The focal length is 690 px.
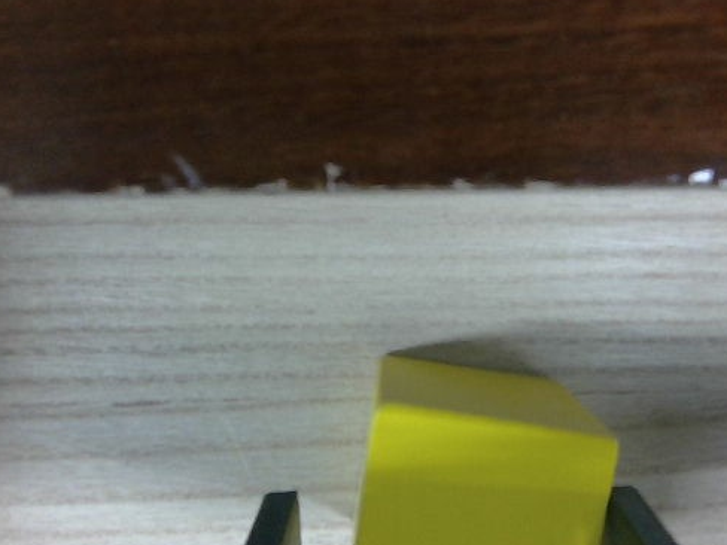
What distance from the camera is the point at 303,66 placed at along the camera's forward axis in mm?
96

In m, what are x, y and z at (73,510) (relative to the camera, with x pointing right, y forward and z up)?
(-0.080, 0.195, -0.066)

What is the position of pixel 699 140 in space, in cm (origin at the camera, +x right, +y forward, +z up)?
(4.8, 9.6, 1.9)

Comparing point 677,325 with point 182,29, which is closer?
point 182,29

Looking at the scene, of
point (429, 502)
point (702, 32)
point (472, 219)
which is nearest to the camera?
point (702, 32)

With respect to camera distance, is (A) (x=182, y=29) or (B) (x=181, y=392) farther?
(B) (x=181, y=392)

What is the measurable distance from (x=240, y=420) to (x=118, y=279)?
51mm

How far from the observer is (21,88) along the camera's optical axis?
97 mm

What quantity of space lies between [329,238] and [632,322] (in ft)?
0.28

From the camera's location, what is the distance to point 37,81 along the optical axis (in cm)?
9.7

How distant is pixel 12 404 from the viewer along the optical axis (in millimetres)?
192

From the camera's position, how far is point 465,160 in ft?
0.32

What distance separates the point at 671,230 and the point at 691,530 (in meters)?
0.09

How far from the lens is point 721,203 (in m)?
0.18

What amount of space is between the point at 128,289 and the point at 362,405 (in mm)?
71

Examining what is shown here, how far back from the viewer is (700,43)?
0.311 ft

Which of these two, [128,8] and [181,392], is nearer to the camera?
[128,8]

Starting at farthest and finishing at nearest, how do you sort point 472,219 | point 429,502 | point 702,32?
point 472,219 > point 429,502 > point 702,32

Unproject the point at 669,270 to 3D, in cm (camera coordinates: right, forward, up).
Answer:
(8.5, 18.7, 0.1)

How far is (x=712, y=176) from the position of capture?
0.315 ft

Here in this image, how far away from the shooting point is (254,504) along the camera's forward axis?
7.67 inches

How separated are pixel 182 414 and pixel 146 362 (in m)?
0.02

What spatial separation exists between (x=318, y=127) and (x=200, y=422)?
12.0 centimetres
